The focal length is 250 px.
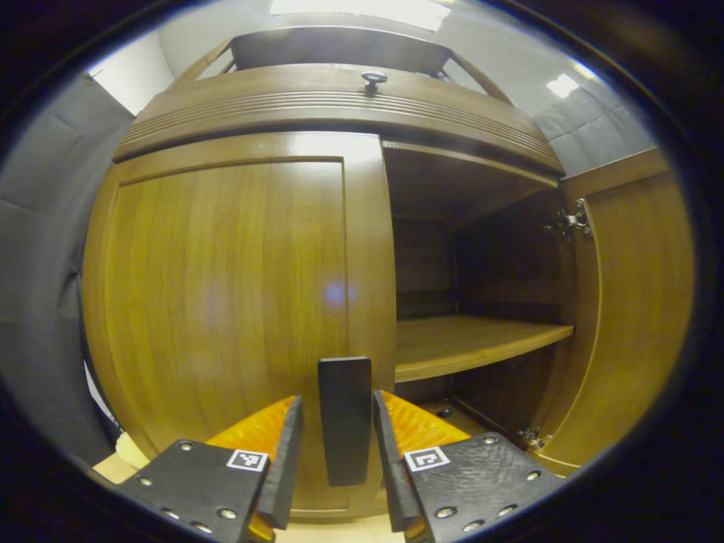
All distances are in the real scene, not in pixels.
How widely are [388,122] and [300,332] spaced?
0.231 meters

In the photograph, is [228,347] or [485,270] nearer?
[228,347]

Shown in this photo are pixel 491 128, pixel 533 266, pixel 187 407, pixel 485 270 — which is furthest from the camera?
pixel 485 270

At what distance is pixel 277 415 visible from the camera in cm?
10.3

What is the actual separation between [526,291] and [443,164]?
0.908 ft

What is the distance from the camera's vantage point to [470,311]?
0.518m

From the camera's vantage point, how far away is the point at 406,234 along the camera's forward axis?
0.563 metres

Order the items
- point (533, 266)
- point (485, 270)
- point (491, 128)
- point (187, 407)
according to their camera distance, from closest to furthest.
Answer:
point (187, 407), point (491, 128), point (533, 266), point (485, 270)

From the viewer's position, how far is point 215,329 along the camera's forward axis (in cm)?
14.6

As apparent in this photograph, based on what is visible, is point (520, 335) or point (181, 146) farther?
point (520, 335)

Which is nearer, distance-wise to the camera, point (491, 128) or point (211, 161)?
point (211, 161)

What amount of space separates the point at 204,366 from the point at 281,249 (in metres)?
0.119

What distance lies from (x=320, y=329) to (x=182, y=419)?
0.539 feet

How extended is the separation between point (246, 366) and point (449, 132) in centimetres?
31.6

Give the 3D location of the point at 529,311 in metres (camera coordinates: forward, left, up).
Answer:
(0.335, -0.287, -0.075)

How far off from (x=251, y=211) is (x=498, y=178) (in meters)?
0.309

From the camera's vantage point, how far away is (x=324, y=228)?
0.170 m

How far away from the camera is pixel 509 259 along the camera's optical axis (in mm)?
393

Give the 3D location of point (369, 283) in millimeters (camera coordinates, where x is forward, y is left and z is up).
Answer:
(172, -5, -9)

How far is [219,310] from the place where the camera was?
14.8cm

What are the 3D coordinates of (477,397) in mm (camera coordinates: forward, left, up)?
(440, -274, -321)

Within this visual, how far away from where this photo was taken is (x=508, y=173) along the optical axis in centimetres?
25.2

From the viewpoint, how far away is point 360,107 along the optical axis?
0.194m
